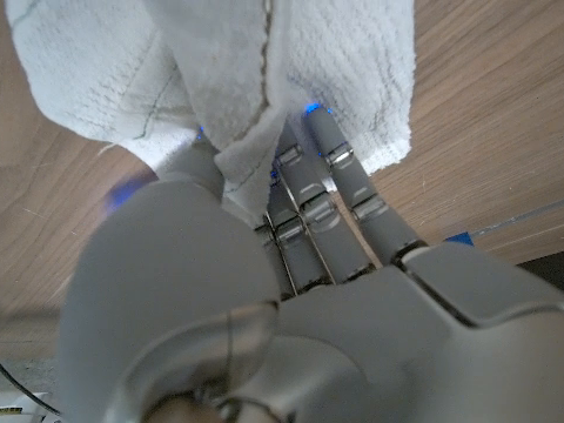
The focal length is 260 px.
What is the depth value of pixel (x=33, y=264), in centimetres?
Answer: 23.4 centimetres
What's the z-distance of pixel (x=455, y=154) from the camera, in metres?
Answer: 0.203 metres
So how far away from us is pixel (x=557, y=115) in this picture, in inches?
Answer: 7.3 inches
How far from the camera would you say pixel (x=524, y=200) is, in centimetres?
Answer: 28.5 centimetres
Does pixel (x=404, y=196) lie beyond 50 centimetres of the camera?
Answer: no
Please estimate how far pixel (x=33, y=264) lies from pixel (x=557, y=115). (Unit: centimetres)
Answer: 43.3 centimetres
